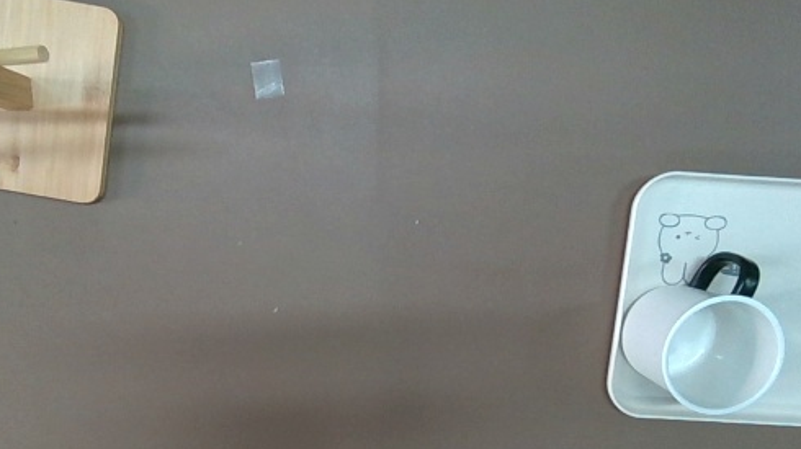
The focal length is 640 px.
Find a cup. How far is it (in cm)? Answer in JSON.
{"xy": [711, 348], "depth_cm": 55.6}
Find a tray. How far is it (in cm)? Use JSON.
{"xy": [690, 217], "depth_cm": 54.6}
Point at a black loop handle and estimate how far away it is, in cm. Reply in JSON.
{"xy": [711, 266], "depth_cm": 53.7}
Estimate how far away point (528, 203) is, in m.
0.54
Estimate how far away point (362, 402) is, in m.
0.57
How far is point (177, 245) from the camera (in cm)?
55.1
